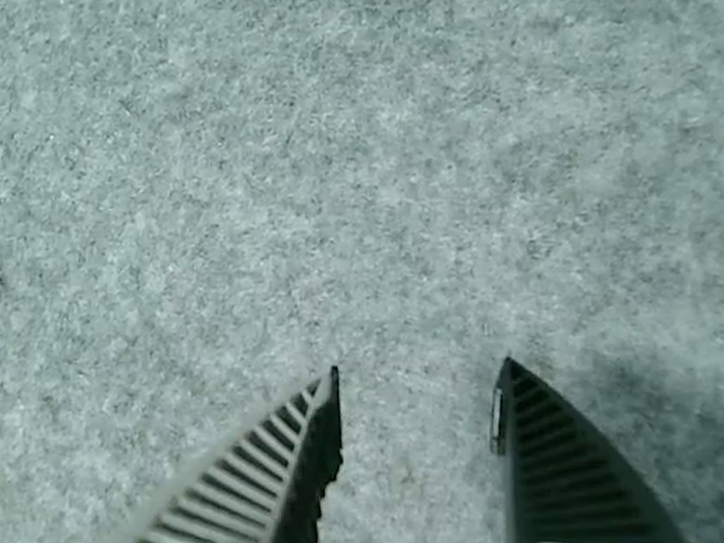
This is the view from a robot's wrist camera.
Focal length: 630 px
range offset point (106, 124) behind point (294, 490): 154 mm.
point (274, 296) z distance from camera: 192 mm.
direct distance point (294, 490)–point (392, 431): 72 mm.
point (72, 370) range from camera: 217 mm.
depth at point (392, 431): 164 mm.
